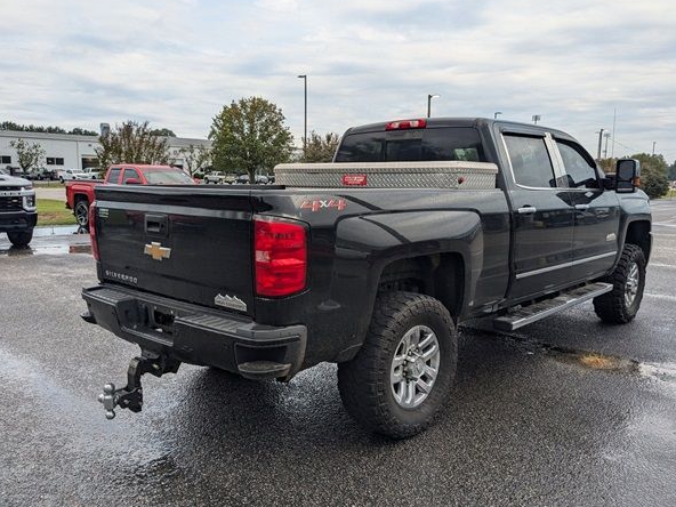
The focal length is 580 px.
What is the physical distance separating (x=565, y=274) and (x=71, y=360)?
4423 mm

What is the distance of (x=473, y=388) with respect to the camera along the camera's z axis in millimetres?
4409

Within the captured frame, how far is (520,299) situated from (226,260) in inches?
103

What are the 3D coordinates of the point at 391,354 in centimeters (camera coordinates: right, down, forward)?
(31, 59, 336)

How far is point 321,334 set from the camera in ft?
10.0

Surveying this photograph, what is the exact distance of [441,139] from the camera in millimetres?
4753

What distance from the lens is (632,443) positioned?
3.55 m

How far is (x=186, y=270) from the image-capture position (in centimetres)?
329

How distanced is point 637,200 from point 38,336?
21.4 feet

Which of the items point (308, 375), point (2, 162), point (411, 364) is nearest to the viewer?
point (411, 364)

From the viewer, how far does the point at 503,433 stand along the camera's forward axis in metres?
3.65

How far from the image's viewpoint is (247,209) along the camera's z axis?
294 centimetres

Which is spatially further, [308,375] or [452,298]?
[308,375]

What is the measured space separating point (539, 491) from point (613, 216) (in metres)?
3.77

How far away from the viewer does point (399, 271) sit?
3.65 m

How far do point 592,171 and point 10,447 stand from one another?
549 cm

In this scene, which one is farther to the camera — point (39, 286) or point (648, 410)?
point (39, 286)

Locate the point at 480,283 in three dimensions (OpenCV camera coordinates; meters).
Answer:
(1.01, 0.22, 4.09)

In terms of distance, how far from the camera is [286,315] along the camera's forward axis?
2.91m

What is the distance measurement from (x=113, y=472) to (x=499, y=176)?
3264 mm

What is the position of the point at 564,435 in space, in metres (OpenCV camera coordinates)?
(1.44, 1.16, 3.63)

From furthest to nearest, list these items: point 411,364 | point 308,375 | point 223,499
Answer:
point 308,375
point 411,364
point 223,499
